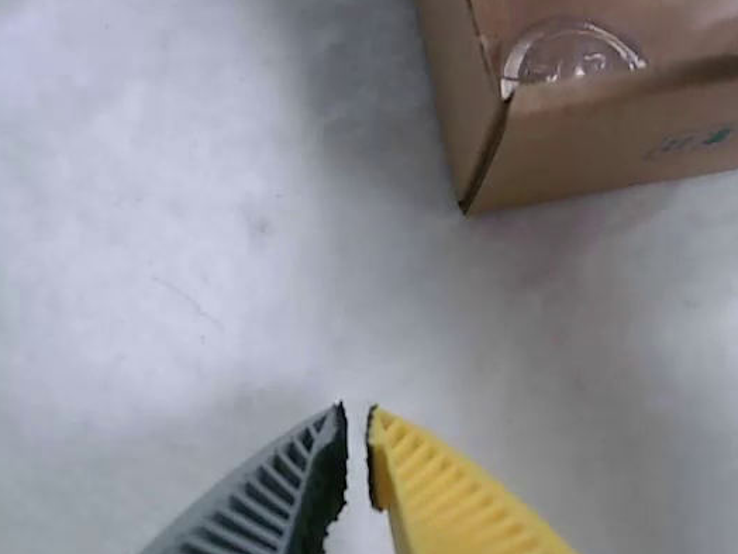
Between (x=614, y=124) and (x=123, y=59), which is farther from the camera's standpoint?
(x=123, y=59)

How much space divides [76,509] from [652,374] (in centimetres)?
13.5

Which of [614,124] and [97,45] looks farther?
[97,45]

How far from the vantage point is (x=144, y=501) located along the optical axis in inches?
5.54

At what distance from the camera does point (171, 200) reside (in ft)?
0.512

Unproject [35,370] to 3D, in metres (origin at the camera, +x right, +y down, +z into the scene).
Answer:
(-0.075, 0.021, 0.146)

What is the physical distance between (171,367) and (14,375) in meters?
0.034

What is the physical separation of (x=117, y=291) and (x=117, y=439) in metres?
0.034

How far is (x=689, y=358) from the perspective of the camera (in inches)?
5.92

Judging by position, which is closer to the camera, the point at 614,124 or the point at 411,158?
the point at 614,124

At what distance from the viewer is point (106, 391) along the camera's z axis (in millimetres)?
146

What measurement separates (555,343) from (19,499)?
126 mm

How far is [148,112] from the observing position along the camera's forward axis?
0.161 m

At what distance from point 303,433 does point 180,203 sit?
69 millimetres

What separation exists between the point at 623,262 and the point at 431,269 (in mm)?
47

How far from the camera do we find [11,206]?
0.507ft

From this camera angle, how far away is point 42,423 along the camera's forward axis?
144mm

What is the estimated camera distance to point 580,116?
0.360 ft

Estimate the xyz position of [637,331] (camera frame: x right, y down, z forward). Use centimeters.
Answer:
(6.5, 1.3, 15.1)

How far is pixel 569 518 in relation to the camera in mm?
142

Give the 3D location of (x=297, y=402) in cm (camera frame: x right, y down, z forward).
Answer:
(-1.6, 2.9, 14.6)
